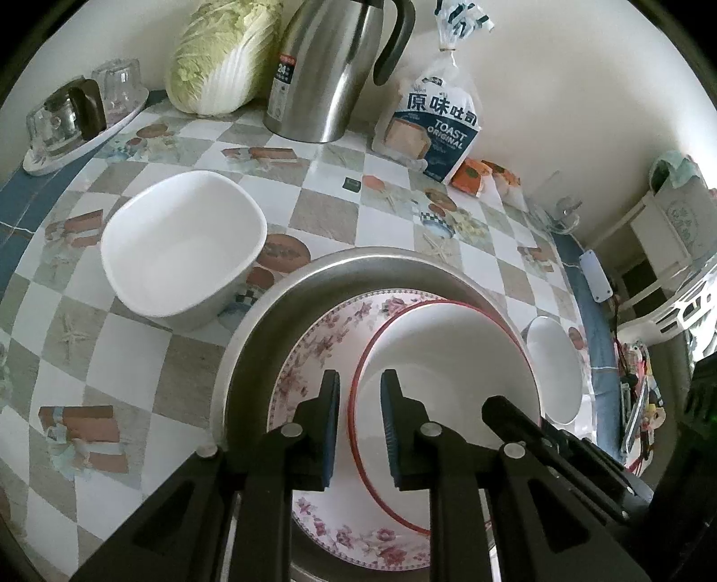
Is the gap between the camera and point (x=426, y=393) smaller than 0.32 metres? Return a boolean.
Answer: True
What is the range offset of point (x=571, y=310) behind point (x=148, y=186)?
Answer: It's 0.157 metres farther away.
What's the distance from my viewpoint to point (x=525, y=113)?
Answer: The depth is 0.330 metres.
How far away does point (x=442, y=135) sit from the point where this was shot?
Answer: It's roughly 0.300 metres from the lens.
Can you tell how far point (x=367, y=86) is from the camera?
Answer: Roughly 0.341 metres.
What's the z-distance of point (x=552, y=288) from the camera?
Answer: That's 0.367 metres.
